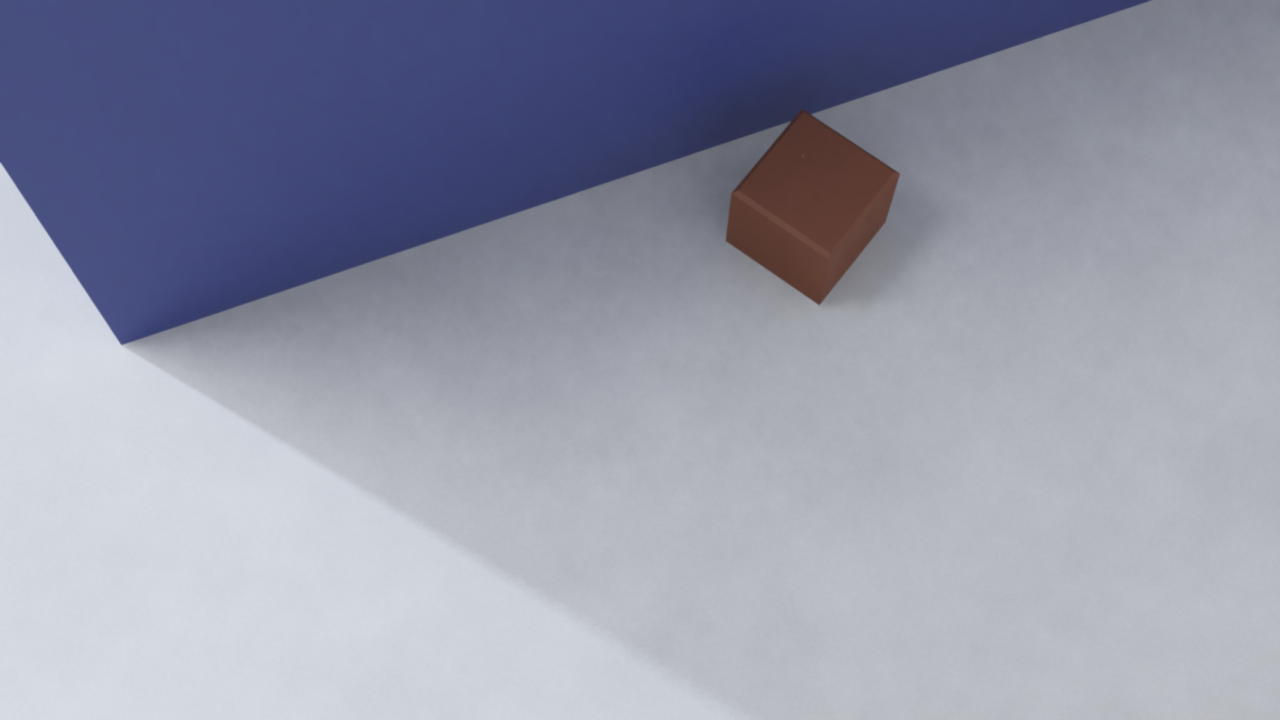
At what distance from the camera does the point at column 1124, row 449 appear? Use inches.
20.3 inches

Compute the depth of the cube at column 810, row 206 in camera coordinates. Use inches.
19.9 inches

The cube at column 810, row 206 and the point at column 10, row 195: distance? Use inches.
9.0 inches

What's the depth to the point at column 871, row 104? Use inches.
21.8 inches

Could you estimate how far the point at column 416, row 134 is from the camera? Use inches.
18.8 inches

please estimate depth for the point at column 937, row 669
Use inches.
19.4 inches

